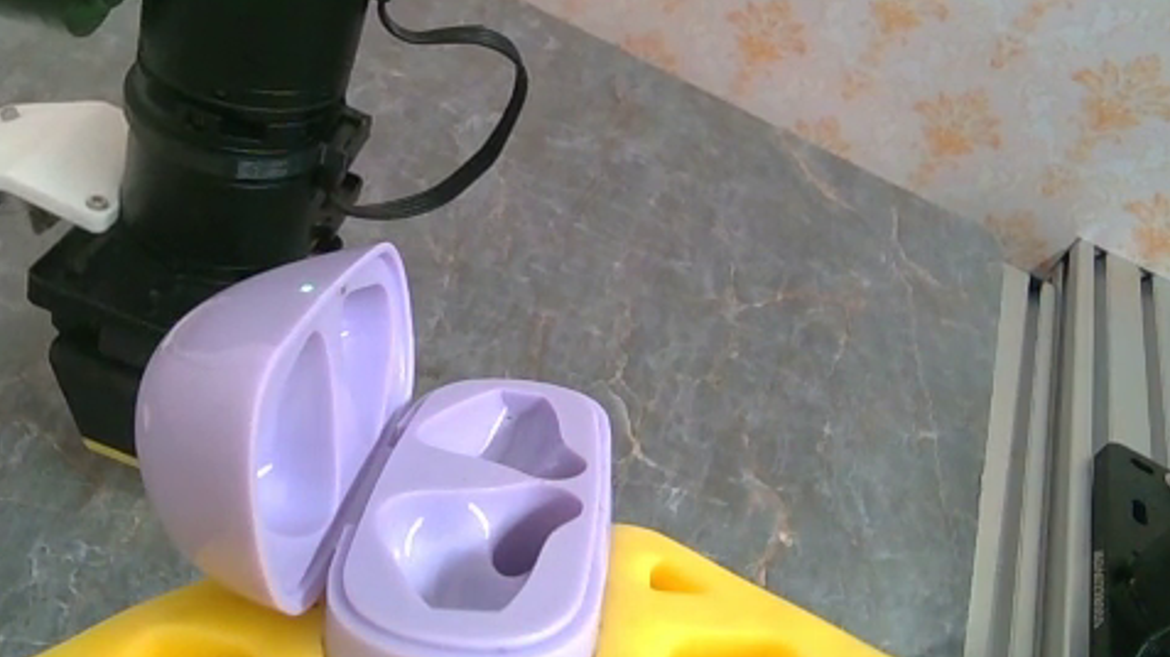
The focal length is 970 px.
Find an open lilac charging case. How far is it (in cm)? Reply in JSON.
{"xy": [464, 626], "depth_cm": 6.5}
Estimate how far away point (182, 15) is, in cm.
23.0
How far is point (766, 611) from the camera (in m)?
0.073
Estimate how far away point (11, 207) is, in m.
0.367
